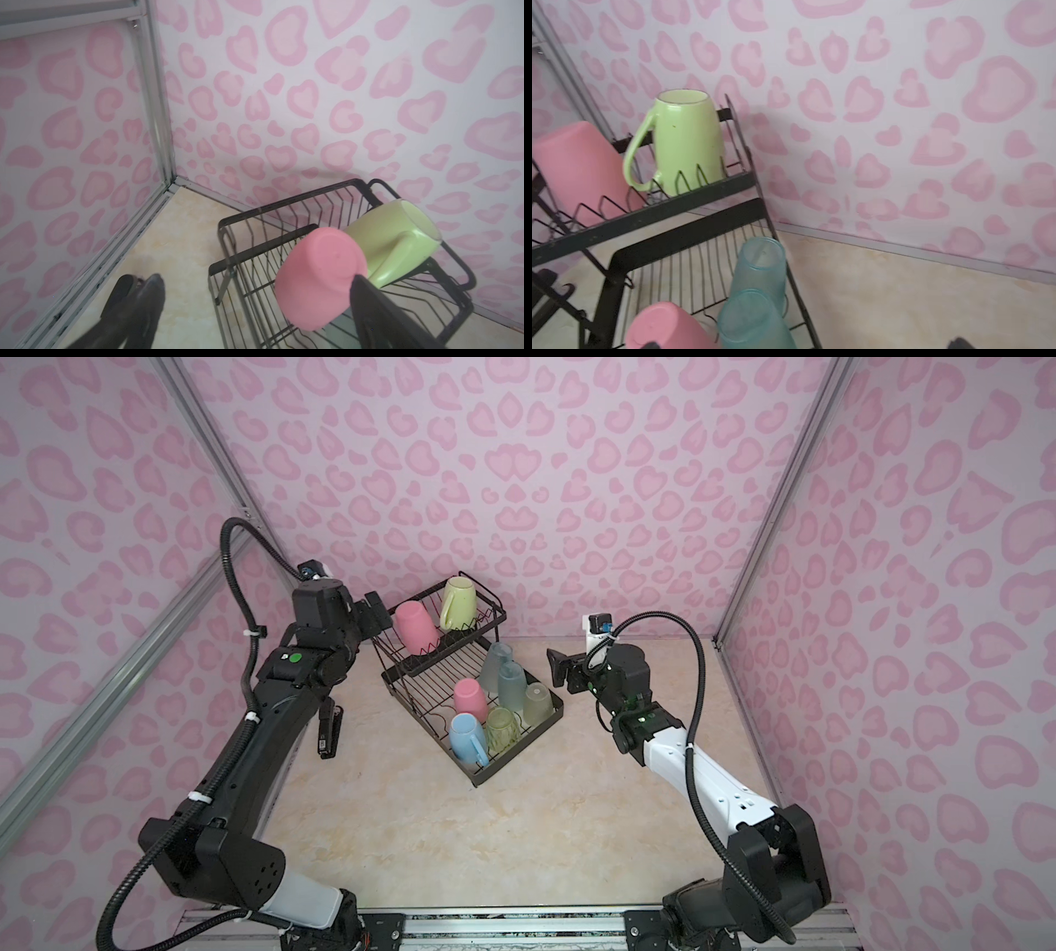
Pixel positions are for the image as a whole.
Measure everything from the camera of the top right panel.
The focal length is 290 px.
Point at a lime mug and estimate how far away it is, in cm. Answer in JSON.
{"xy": [685, 142], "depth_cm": 31.8}
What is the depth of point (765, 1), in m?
0.39
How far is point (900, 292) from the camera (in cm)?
43.3
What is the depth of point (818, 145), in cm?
48.2
